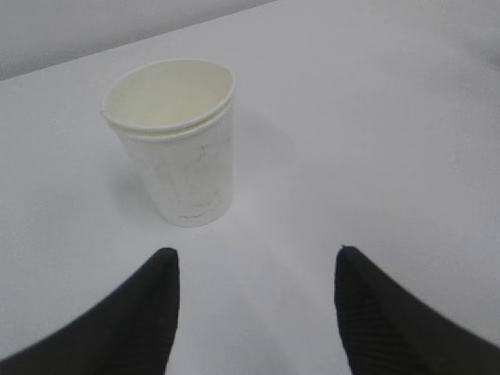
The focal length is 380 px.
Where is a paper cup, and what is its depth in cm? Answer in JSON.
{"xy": [176, 157], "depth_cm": 20.6}
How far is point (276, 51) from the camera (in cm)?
43.3
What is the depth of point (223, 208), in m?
0.258
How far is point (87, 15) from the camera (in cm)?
44.1
